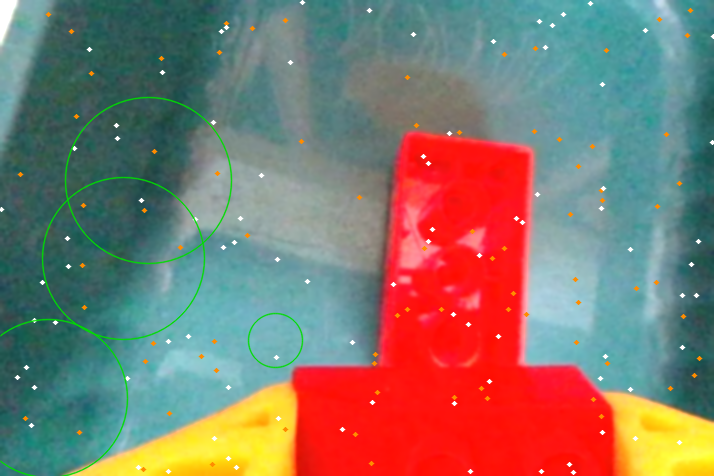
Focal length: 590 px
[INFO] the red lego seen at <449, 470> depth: 7.4 cm.
